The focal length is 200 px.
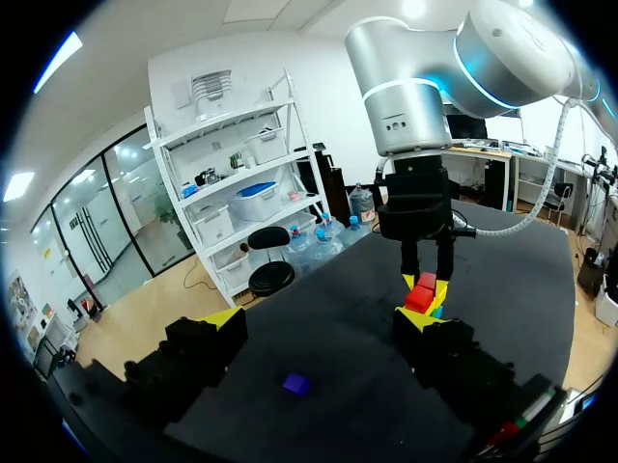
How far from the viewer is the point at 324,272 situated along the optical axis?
53.8 cm

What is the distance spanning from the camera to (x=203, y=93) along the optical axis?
3.287ft

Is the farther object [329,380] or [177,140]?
[177,140]

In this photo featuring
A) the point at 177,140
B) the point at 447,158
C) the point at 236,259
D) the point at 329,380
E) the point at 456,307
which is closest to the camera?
the point at 329,380

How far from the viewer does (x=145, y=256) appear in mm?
2267

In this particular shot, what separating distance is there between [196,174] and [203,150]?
216 mm

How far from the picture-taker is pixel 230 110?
1.17 m

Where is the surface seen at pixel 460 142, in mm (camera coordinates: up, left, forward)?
(1229, -1863, 1984)

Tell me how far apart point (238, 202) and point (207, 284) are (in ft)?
3.61

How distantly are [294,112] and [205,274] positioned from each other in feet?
6.87

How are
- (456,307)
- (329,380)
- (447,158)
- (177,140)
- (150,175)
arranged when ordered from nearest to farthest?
(329,380) → (456,307) → (177,140) → (150,175) → (447,158)

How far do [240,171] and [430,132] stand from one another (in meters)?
1.49

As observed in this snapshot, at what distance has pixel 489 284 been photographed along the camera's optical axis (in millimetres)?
326

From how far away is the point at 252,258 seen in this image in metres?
1.57

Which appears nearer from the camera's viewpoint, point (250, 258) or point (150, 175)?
point (250, 258)

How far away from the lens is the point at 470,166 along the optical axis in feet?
7.39

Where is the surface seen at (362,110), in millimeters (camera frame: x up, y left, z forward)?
(1601, -565, 2201)

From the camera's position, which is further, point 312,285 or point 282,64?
point 282,64

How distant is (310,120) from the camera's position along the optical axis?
6.356ft

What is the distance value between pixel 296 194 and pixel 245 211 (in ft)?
1.64

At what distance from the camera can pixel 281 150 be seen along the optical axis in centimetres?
146.1

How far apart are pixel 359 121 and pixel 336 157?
61.7cm

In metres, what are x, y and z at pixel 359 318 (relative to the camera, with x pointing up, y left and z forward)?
(-0.167, -0.083, 0.379)
